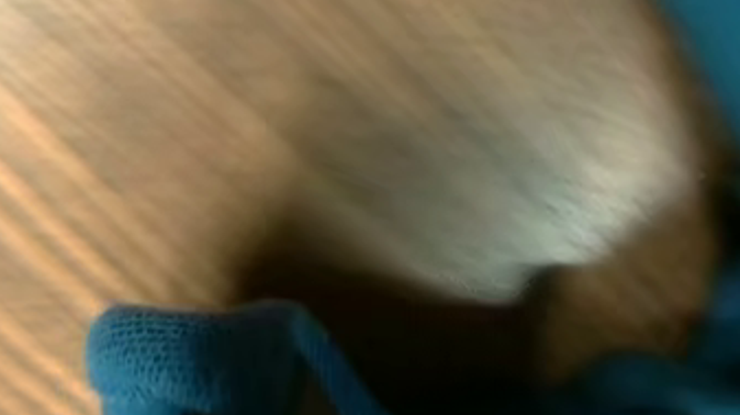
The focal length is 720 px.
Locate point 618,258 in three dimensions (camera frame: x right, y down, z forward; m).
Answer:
(0.046, 0.009, 0.144)

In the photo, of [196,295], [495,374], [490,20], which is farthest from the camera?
[495,374]

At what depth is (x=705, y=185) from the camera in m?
0.14

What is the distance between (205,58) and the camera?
111 mm

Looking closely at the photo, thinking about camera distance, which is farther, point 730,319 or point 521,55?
point 730,319

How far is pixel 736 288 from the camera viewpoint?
147mm

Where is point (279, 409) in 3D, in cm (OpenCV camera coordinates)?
(-1.0, 2.1, 7.7)

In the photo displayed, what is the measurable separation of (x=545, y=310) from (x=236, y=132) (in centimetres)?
7.2

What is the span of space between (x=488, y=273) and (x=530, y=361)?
25mm

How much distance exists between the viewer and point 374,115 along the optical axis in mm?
121

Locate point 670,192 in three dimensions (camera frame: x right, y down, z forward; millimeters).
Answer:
(53, -3, 137)

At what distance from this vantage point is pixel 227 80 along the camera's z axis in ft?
0.37

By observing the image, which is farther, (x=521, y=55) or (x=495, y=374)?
(x=495, y=374)

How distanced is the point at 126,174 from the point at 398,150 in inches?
1.88

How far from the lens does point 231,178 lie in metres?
0.12

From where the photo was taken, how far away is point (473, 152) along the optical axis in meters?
0.13

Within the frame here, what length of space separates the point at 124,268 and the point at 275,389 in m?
0.06

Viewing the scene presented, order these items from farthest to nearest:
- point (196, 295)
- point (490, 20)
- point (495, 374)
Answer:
point (495, 374)
point (196, 295)
point (490, 20)

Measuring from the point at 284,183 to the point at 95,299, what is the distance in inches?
1.75

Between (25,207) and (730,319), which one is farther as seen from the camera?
(730,319)

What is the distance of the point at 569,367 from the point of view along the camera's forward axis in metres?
0.16

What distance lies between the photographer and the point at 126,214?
0.409ft

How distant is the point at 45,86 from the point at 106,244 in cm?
3.2
